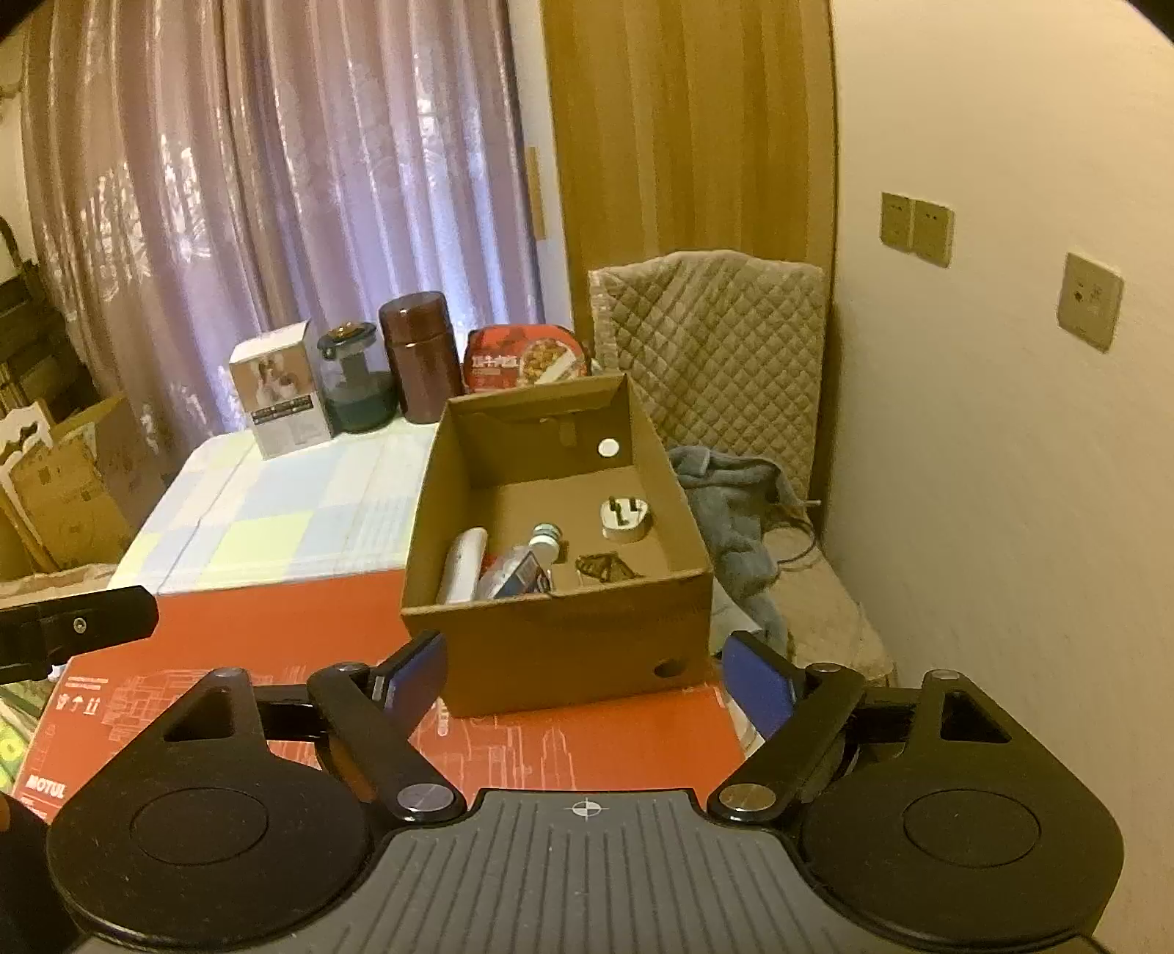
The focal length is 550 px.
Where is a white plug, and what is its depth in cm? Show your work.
Location: (625, 518)
Edges: (601, 519), (650, 519)
Size in pixels = 650 - 601 = 49 px
True size ≈ 5.2 cm
Depth = focal length * true size / size in pixels = 550 * 5.2 / 49 = 58.4 cm
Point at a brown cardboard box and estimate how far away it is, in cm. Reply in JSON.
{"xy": [515, 461], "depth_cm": 67.6}
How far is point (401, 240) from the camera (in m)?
1.482
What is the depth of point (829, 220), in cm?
84.6
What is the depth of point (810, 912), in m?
0.038
